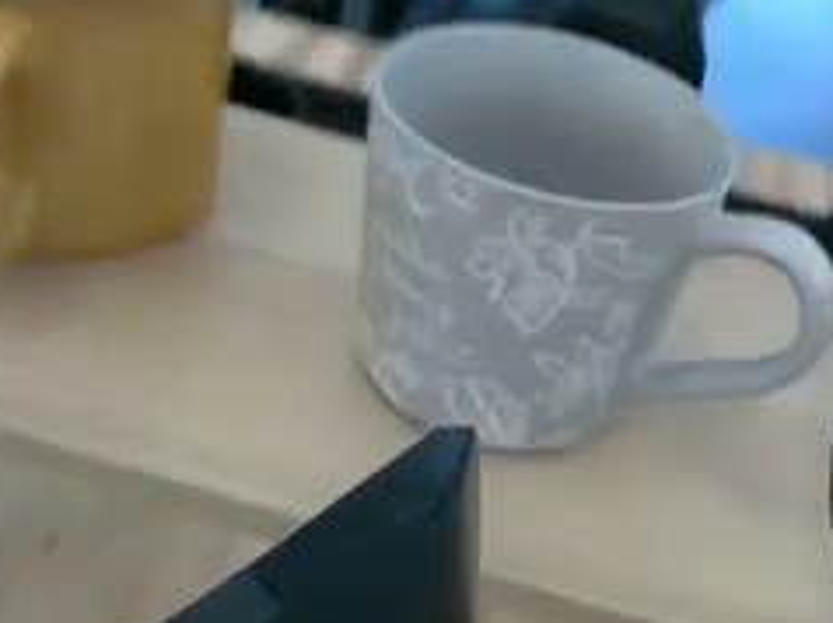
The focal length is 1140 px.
Turning the picture 90 degrees anticlockwise into portrait, which half would hold the grey mug at (558, 229), the top or bottom?
A) top B) bottom
A)
If a laser pointer's dot moved from the grey mug at (558, 229) to the yellow mug at (43, 43) on a screen displaying this picture, would it travel left or right?
A) left B) right
A)
